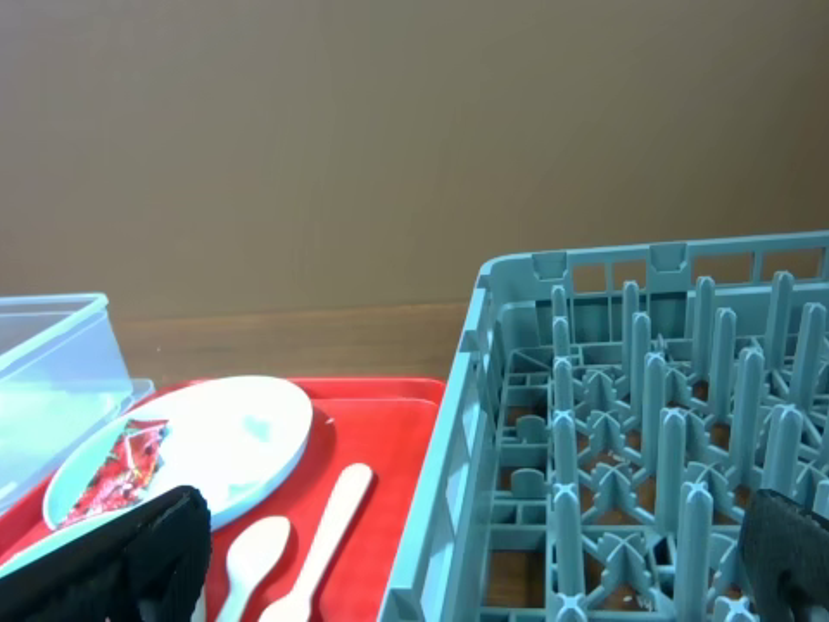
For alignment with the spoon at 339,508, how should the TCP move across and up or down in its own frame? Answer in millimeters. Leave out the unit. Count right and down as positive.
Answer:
(-88, 193)
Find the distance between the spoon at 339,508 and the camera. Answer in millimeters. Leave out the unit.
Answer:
357
